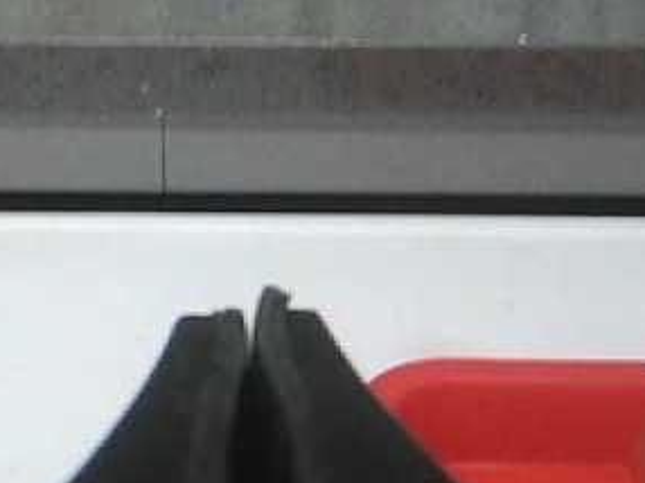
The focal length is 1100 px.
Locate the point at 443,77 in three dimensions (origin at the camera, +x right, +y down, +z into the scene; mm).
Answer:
(59, -80, 543)

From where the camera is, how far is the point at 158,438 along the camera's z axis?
9.2cm

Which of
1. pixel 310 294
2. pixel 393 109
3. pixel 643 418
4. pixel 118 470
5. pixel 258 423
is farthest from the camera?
pixel 393 109

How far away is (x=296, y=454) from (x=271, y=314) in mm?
32

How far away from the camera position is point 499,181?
0.587 m

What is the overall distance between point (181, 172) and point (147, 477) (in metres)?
0.498

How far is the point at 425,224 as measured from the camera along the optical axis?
57.8 cm

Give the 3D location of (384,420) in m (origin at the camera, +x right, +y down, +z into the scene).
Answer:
(0.005, 0.015, 0.096)

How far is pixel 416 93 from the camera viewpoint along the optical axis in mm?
547

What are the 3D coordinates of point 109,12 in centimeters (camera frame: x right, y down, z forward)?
(-11.2, -12.1, 57.0)

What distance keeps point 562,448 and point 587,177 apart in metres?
0.212

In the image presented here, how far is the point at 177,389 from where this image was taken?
0.338 ft

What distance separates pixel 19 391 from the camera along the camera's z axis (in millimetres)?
440

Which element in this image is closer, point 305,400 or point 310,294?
point 305,400

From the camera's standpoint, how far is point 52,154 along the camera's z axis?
566 mm

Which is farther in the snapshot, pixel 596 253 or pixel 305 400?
pixel 596 253

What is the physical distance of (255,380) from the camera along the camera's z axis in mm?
113

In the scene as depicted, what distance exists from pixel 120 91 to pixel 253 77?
0.219ft

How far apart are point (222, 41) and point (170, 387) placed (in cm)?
44.4

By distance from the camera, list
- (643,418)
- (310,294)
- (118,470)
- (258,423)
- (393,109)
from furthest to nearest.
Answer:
(393,109)
(310,294)
(643,418)
(258,423)
(118,470)

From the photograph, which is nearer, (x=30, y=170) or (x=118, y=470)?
(x=118, y=470)

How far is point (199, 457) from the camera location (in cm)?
9.0
